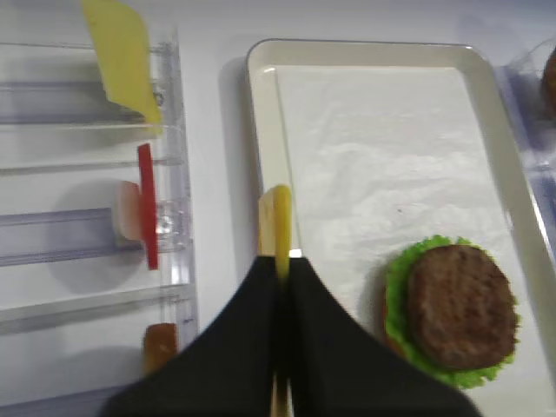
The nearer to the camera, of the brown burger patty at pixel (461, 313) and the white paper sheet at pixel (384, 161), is the brown burger patty.
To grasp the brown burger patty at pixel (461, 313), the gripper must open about 8.2 cm.
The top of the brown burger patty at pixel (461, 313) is 4.6 cm above the table.
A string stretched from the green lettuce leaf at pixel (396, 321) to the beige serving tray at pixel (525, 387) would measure 13.3 cm.
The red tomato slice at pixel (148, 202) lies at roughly 26.3 cm from the camera.
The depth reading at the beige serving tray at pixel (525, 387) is 35.1 cm.
